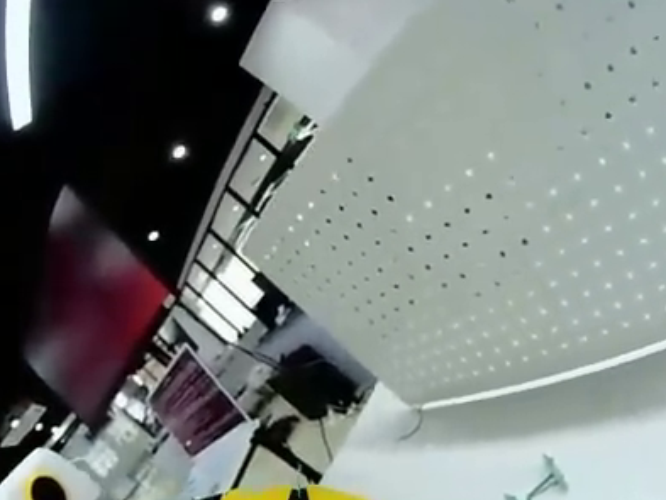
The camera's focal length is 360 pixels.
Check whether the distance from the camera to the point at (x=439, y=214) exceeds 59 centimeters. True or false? false
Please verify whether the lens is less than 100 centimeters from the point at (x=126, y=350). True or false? true
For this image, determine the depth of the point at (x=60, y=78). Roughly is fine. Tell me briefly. Looks like 181 centimeters.
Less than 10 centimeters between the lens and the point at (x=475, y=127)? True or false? false
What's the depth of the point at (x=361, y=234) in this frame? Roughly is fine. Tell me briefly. 38 centimeters, roughly.
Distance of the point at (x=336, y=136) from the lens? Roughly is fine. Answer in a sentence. The camera is 32 centimeters from the point at (x=336, y=136).
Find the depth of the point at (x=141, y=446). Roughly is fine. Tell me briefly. Approximately 422 centimeters.
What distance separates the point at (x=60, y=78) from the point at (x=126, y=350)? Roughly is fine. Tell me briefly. 242 centimeters
